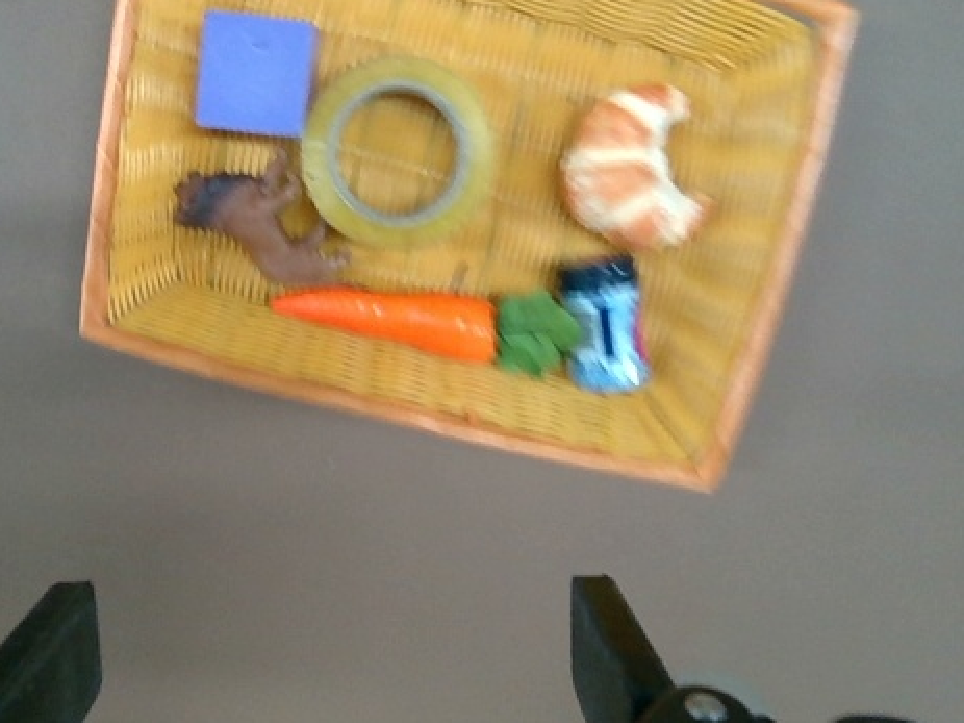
(1) Would it be wrong to say the purple cube at pixel (257, 59) is in the left half of the picture?
Solution: No
(2) Would shoving the purple cube at pixel (257, 59) leftward bring it closer to the middle of the picture?
Solution: No
